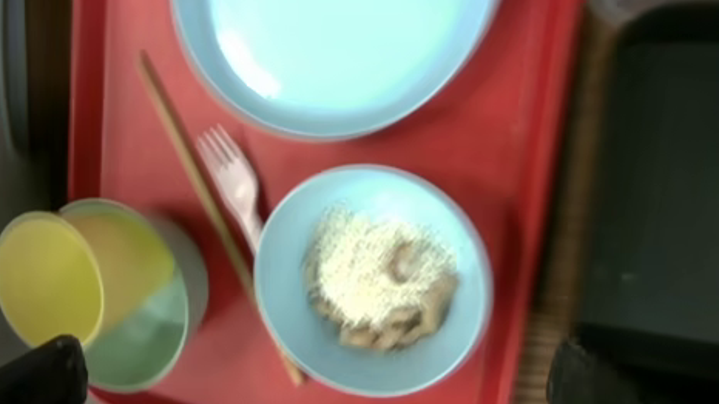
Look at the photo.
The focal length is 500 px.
Someone sees this photo reflected in a mirror. Which half, right or left, should they look at to find the white plastic fork at [222, 156]?
right
Which way should the white plastic fork at [222, 156] slide to reach the farther side edge of the photo, left or right?
right
